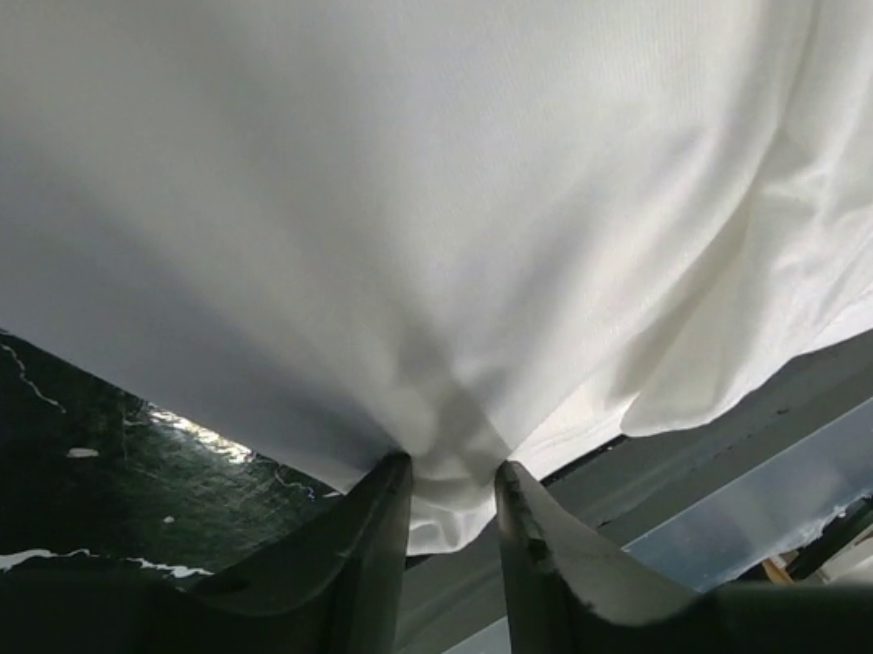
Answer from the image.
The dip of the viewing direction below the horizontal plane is 37°.
